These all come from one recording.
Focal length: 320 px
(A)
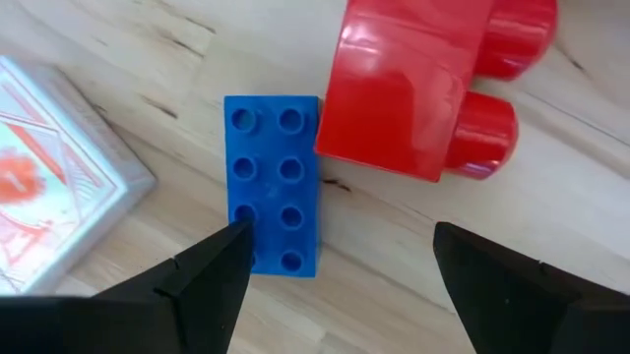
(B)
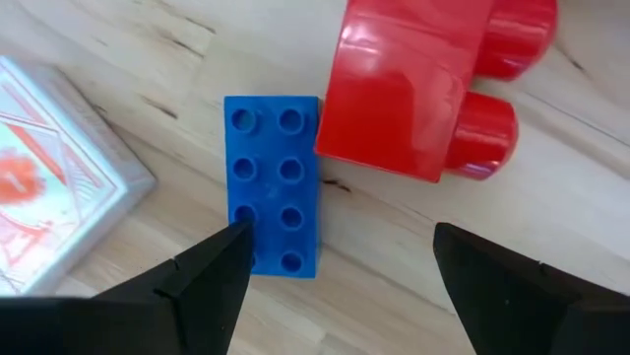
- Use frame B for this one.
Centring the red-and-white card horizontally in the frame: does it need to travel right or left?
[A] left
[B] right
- B
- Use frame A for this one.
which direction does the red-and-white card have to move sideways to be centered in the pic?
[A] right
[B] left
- A
